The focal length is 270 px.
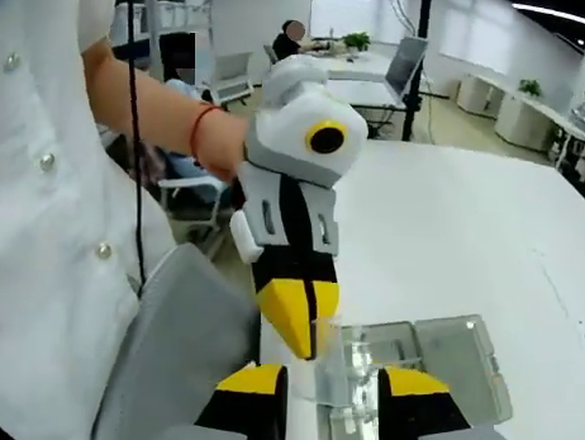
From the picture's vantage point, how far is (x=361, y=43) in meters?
2.606

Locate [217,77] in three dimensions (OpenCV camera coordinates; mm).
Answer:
(-801, -1437, 2378)

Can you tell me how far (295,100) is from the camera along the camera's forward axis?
15.5cm

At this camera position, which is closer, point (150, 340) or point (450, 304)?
point (150, 340)

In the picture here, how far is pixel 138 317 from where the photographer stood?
0.210 meters

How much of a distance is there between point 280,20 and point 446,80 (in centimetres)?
307.6

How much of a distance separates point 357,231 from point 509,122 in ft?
12.489

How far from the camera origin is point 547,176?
0.677m

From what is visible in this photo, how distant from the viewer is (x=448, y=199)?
1.794 ft

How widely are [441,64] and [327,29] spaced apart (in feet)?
6.893

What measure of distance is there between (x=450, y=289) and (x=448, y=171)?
41.7 cm

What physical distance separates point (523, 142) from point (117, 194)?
14.158ft

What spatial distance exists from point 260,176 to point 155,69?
2164 mm

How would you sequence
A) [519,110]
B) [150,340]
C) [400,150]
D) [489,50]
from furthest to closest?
[489,50]
[519,110]
[400,150]
[150,340]

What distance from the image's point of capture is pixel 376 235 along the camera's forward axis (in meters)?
0.468

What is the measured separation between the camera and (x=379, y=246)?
0.447 m

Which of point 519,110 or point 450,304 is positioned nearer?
point 450,304

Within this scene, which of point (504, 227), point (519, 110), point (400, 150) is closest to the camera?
point (504, 227)

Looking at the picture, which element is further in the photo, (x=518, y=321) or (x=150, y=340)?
(x=518, y=321)

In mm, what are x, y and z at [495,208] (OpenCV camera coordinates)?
(493, -42, 520)

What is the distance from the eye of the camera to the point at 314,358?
0.138 metres

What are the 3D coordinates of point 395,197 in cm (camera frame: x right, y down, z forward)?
(22.3, -5.3, 55.5)

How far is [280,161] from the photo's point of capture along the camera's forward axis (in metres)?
0.181
